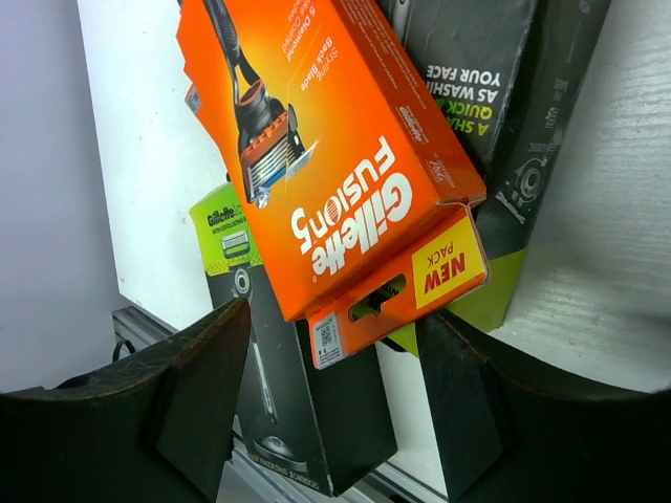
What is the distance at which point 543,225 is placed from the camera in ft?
0.559

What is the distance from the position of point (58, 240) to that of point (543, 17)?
72.2cm

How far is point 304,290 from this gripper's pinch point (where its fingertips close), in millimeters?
21

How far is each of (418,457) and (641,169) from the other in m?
0.190

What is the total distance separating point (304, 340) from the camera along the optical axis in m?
0.225

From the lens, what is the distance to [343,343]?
0.522 ft

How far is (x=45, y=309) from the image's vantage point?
642 mm

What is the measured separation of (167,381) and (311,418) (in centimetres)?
16.1

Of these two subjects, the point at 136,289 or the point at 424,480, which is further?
the point at 136,289

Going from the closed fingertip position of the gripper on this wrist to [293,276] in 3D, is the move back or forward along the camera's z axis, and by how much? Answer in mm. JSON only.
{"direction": "forward", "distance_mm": 23}

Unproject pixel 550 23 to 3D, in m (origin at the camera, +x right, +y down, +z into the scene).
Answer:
(0.064, -0.067, 0.121)

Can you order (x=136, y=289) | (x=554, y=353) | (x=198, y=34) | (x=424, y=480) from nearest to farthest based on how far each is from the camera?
(x=554, y=353) < (x=198, y=34) < (x=424, y=480) < (x=136, y=289)

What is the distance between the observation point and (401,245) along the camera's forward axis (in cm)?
13.0

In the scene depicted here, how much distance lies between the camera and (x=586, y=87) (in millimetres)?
151

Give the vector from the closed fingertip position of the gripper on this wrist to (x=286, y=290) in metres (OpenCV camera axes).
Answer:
(-0.017, -0.001, 0.029)

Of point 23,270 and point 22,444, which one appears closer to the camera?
point 22,444

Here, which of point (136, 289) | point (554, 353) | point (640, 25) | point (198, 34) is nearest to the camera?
point (640, 25)

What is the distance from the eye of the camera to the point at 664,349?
0.146 meters

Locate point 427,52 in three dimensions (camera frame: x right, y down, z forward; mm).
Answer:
(32, -66, 138)

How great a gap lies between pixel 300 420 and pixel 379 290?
0.420 ft

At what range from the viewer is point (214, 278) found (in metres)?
0.284

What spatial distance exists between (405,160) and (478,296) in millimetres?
75

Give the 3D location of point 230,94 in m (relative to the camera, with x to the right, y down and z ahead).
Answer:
(-0.047, -0.071, 0.189)

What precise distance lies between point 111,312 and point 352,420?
61.7 centimetres

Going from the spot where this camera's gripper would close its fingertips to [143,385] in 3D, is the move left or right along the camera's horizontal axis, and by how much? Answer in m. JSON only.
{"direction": "left", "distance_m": 0.031}

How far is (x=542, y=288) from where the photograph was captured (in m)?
0.175

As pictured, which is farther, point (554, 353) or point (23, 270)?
point (23, 270)
